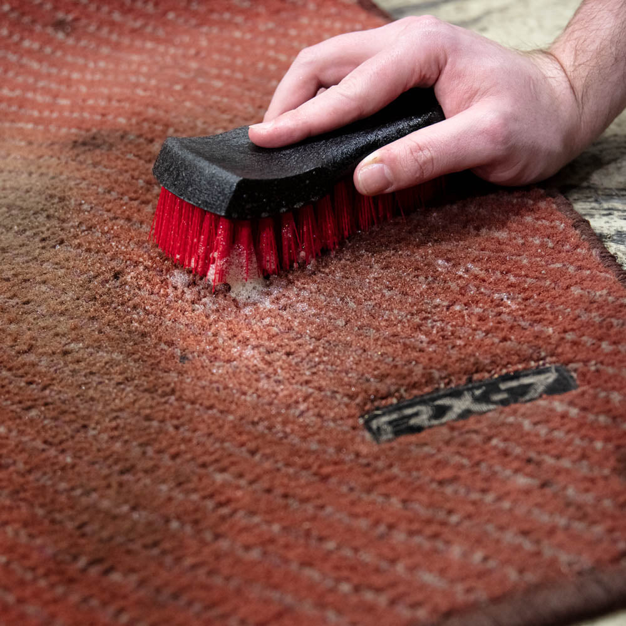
I need the length of the embroidered logo patch. In inches, please. Tell me briefly.
=> I'd put the embroidered logo patch at 3.1 inches.
Check whether the scrub brush measures more than 4 inches from side to side.
=> No.
In this picture, how far from the camera is the embroidered logo patch? In inches, please. Tell me briefly.
=> Looks like 14.0 inches.
Distance of the scrub brush from the lens? In inches, please. Tell me briefly.
=> I'd estimate 15.2 inches.
